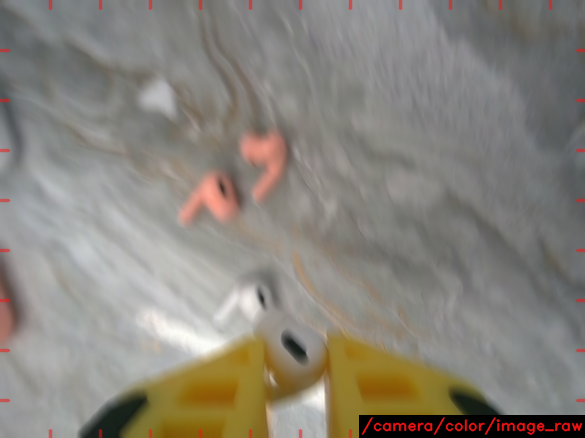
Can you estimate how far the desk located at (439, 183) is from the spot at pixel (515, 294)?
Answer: 5.6 cm
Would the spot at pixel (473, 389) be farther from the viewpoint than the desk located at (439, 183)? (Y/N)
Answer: N
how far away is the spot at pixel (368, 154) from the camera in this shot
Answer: 16.0 cm
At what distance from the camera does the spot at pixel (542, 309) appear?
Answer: 14.6 cm
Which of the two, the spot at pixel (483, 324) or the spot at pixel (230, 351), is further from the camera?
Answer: the spot at pixel (483, 324)
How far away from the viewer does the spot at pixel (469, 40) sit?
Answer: 15.1 cm
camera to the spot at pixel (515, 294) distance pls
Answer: 14.8 cm
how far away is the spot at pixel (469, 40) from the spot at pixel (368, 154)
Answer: 6.4 cm
